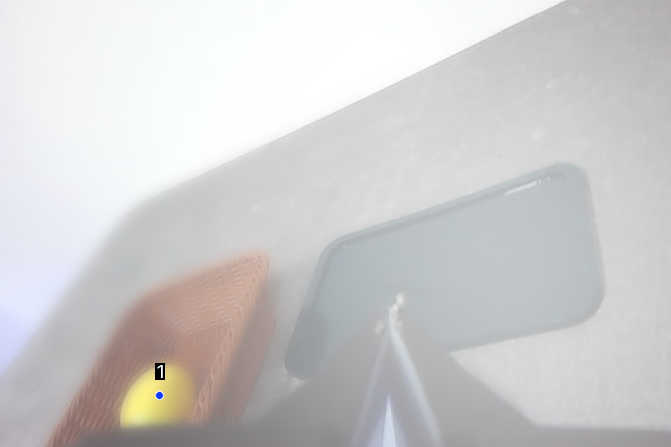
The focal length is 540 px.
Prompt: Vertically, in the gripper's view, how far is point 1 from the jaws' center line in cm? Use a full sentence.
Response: From the hand camera's perspective, point 1 is offset from the gripper centerline by 22.4 cm down.

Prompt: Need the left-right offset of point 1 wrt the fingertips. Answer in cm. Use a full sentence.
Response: Relative to the jaws, the side-to-side position of point 1 is 18.7 cm to the left.

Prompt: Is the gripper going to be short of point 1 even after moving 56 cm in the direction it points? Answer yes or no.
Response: no

